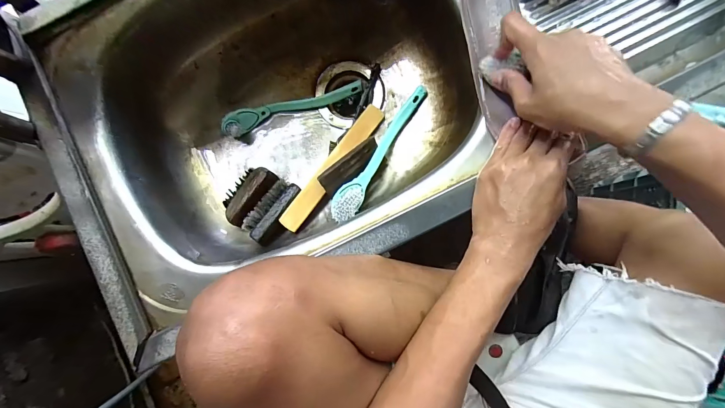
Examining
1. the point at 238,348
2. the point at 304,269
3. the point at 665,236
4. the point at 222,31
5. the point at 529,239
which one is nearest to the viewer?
the point at 238,348

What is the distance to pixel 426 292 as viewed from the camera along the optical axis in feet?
1.119

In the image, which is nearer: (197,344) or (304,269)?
(197,344)

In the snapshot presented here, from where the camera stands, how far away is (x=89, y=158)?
0.404 meters

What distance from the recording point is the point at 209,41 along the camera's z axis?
0.495 m

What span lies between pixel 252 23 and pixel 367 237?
40.3cm

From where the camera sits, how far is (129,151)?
0.429 metres

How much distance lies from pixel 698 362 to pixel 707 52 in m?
0.339

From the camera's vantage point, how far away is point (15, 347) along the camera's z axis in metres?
0.824

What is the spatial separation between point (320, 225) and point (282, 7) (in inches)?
13.86

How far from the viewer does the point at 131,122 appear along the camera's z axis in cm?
44.1

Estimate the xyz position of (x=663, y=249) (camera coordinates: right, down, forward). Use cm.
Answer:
(36.8, 5.6, 38.9)

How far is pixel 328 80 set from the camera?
1.709 feet

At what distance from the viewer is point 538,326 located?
1.657 ft

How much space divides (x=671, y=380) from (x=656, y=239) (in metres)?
0.160

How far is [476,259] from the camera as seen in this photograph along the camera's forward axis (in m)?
0.306

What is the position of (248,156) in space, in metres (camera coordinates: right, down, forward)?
(-0.189, -0.079, 0.525)

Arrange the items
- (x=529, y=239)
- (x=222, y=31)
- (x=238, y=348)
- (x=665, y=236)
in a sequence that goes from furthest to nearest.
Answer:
(x=222, y=31) → (x=665, y=236) → (x=529, y=239) → (x=238, y=348)

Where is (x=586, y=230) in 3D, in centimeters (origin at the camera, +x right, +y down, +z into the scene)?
(37.2, 4.4, 52.7)

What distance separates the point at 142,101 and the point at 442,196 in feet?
1.447

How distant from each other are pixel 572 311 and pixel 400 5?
506 mm

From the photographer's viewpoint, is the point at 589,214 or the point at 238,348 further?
the point at 589,214

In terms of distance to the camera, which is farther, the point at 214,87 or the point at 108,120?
the point at 214,87
